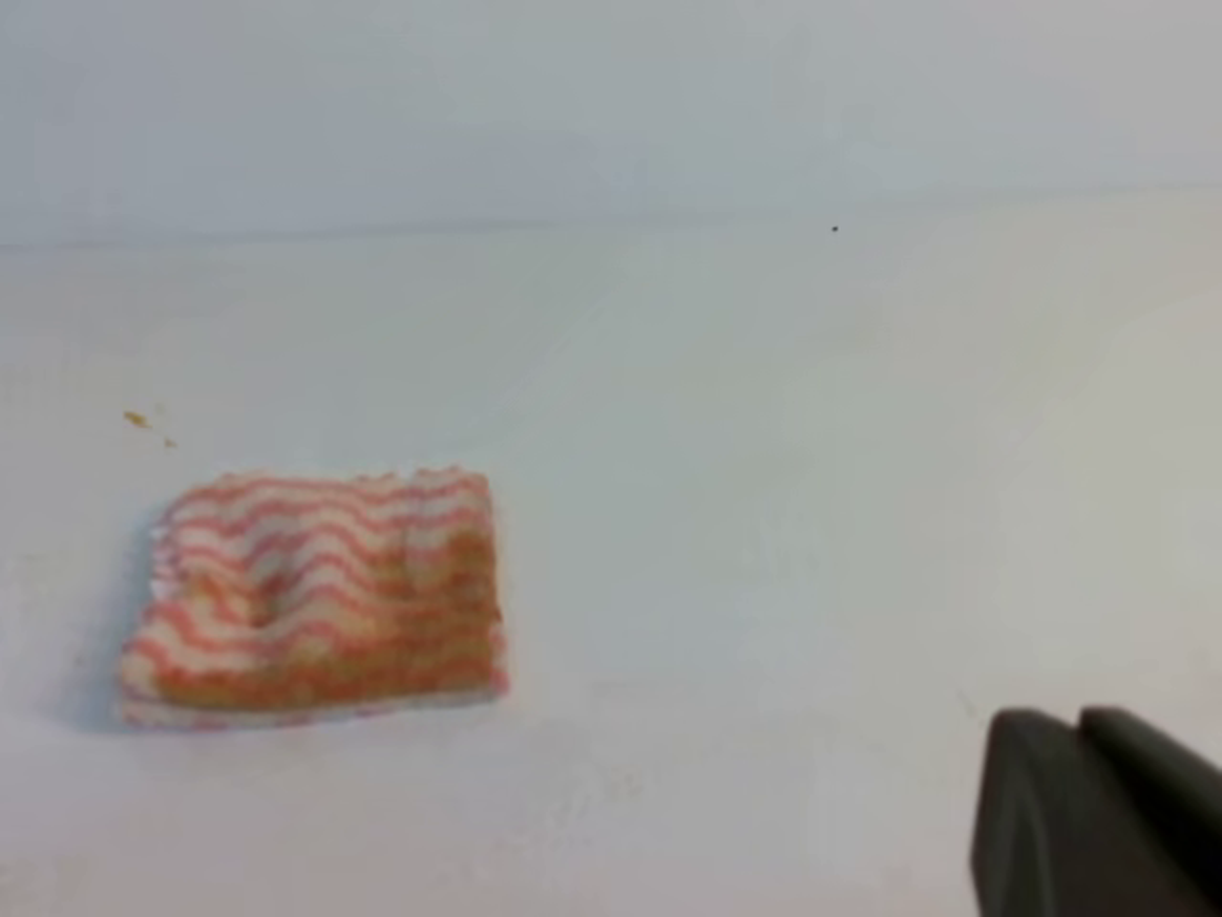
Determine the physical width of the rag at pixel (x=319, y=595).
~10.5 cm
